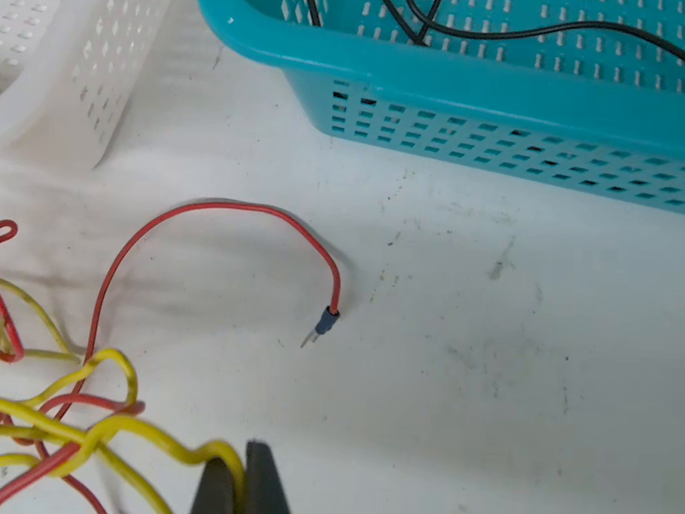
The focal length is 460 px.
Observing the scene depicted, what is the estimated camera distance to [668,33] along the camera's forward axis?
0.263m

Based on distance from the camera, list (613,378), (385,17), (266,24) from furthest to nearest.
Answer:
(385,17), (613,378), (266,24)

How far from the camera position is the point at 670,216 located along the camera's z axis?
0.242m

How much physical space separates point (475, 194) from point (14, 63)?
0.261 metres

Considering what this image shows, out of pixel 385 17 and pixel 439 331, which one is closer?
pixel 439 331

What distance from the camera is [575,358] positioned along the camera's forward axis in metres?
0.222

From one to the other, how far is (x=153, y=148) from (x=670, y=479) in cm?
25.3

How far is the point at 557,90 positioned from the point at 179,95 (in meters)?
0.180

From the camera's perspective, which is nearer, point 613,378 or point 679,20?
point 613,378

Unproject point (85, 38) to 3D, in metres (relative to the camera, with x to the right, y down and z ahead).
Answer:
(-0.079, -0.063, 0.124)

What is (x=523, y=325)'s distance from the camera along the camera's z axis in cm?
22.3

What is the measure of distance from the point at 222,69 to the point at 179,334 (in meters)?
0.135

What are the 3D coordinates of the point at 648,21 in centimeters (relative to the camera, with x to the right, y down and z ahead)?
(14.9, -11.3, 26.4)

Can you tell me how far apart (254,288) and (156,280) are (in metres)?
0.048

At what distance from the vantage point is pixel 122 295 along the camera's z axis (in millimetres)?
206

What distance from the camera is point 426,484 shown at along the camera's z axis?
0.666 ft

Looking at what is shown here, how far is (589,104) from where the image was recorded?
0.425ft

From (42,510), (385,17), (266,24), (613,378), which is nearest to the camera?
(266,24)

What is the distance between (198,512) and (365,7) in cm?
25.2

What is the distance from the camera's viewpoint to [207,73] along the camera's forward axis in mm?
238

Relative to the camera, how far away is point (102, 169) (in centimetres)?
21.9

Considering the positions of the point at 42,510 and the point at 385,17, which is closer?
the point at 42,510

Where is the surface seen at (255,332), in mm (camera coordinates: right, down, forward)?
(-41, 32, 209)
